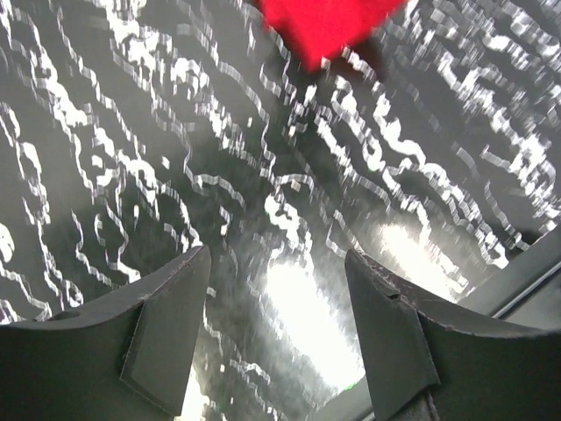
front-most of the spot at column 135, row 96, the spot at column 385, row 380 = the spot at column 385, row 380
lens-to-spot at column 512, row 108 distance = 434 millimetres
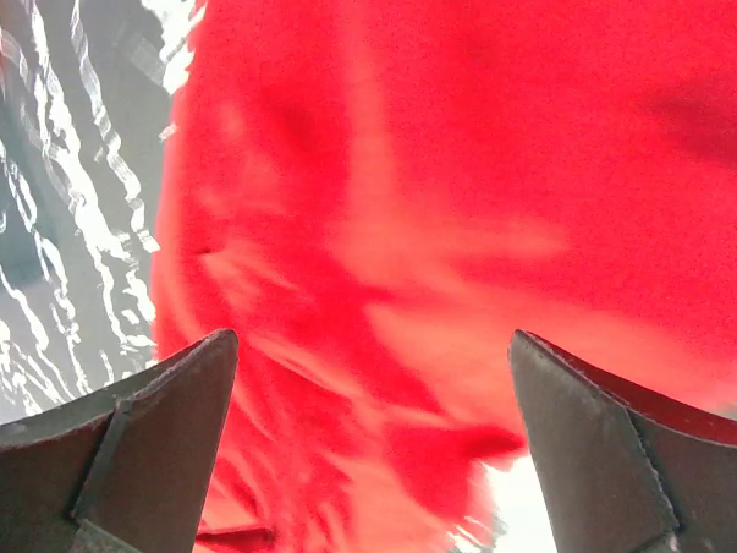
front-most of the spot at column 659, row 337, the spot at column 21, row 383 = the spot at column 659, row 337
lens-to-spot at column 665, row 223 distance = 175 millimetres
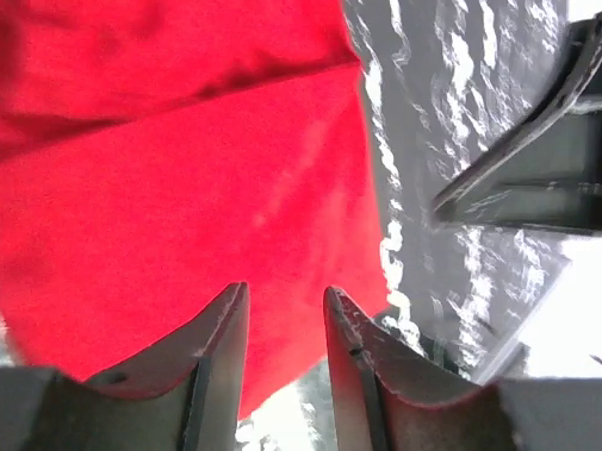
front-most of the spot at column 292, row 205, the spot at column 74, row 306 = the spot at column 74, row 306
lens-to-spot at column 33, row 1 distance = 175 millimetres
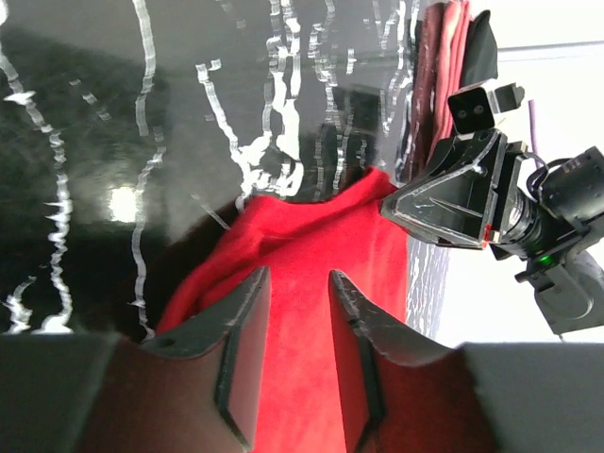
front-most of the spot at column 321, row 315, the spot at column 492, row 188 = the spot at column 321, row 315
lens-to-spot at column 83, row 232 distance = 115 millimetres
